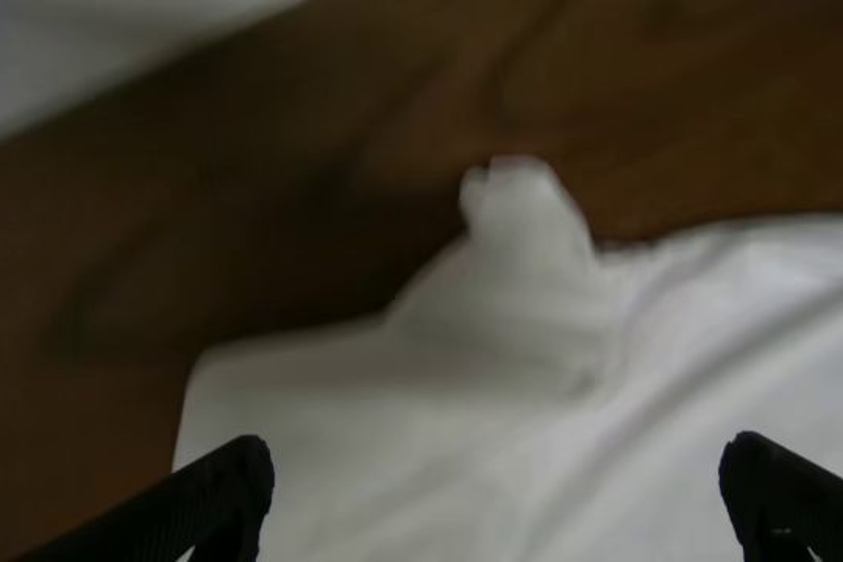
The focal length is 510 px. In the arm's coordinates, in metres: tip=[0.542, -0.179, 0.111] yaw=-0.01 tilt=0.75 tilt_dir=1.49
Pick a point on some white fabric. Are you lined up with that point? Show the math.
White fabric: pixel (500, 423)
Where the gripper would land if it went straight down: (474, 447)
Offset right in the picture ≈ 0.011 m
Offset up in the picture ≈ 0.009 m
Picture right, in the arm's axes = (cos(yaw), sin(yaw)) = (cos(-0.01), sin(-0.01)) = (1.000, -0.010)
Picture up, in the arm's axes = (-sin(yaw), cos(yaw)) = (0.010, 1.000)
Move = offset right × picture right + offset up × picture up = 0.011 × (1.000, -0.010) + 0.009 × (0.010, 1.000) = (0.011, 0.009) m
Goal = tip + move = (0.542, -0.179) + (0.011, 0.009) = (0.553, -0.170) m
Length of the move = √(0.011² + 0.009²) = 0.014 m
Lined up (within 0.02 m)? 0.014 < 0.02, so yes
